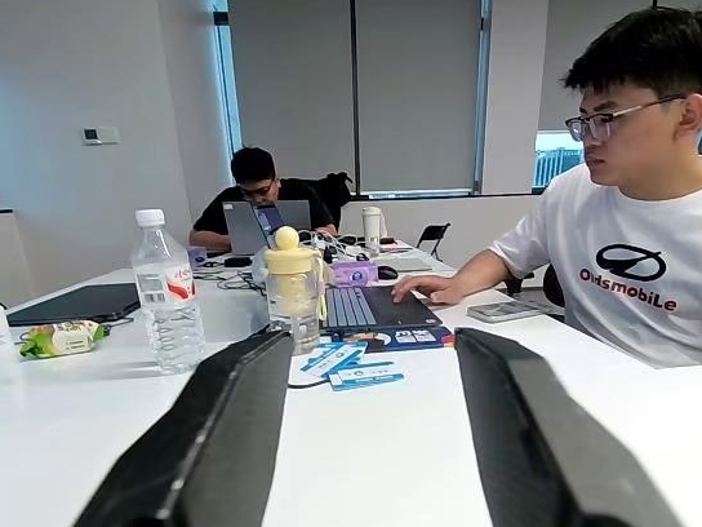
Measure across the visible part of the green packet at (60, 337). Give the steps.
True size ~ 5.4 cm
Opposite edges: (59, 323), (63, 355)
Apparent size = sqrt((63 - 59)**2 + (355 - 323)**2) = 32 px
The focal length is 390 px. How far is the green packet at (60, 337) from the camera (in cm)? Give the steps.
Depth = focal length * true size / apparent size = 390 * 5.4 / 32 = 65.8 cm
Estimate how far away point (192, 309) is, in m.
0.556
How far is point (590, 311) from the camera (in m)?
0.800
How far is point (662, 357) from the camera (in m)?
0.706
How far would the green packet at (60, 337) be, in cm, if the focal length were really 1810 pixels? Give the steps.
Depth = focal length * true size / apparent size = 1810 * 5.4 / 32 = 305.4 cm
